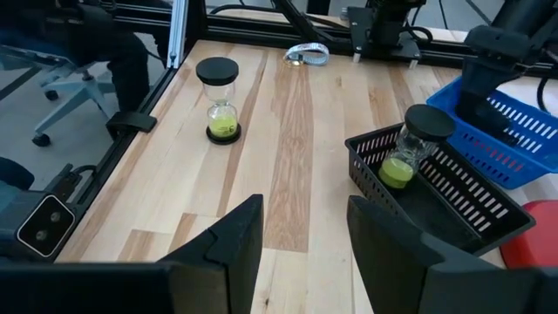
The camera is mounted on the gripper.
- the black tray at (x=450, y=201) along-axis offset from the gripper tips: 189 millimeters
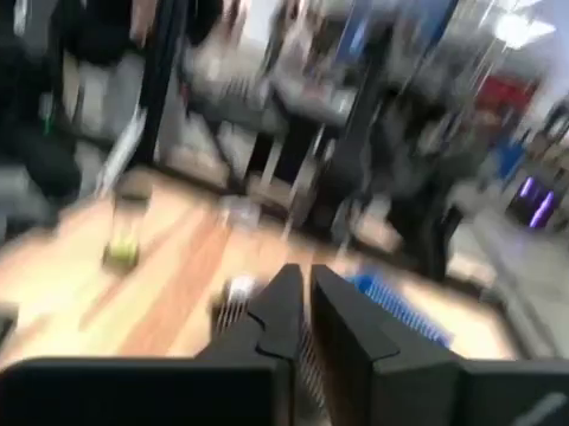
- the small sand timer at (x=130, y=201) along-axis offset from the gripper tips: 345 millimeters
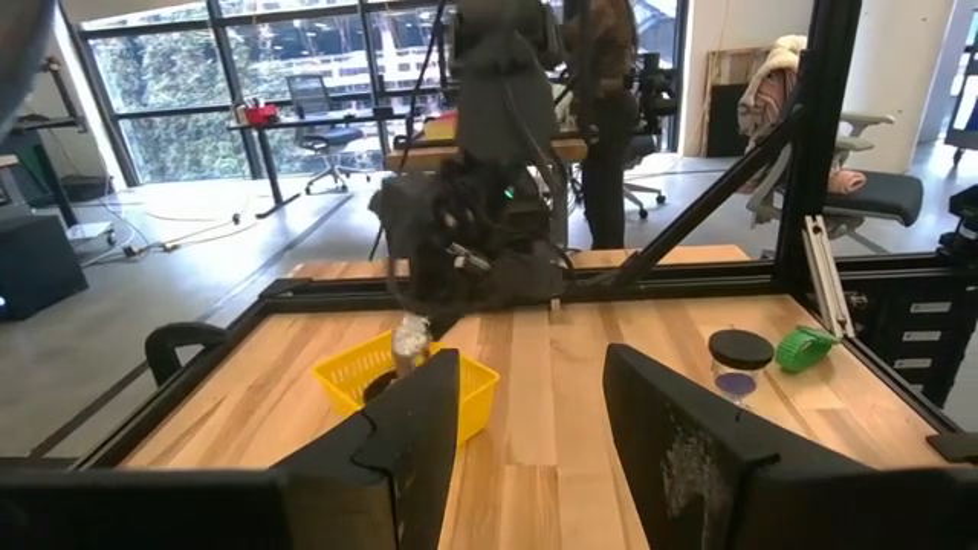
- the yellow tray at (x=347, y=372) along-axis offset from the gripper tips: 337 millimeters
